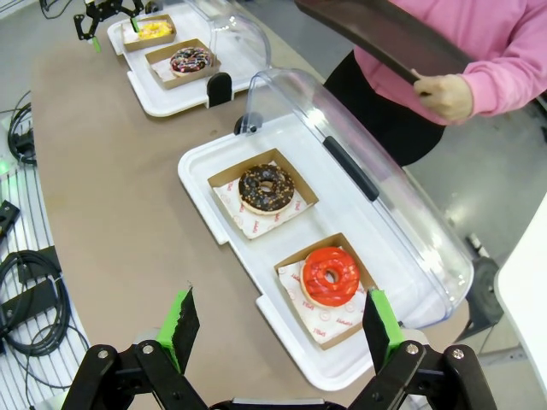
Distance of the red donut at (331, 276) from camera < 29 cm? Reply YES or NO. NO
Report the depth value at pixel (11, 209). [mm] ~559 mm
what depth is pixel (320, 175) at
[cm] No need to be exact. ~57 cm
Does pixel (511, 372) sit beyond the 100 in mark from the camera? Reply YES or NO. NO
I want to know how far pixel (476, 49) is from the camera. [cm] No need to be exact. ~45 cm
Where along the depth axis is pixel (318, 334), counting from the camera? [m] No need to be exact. ~0.43 m
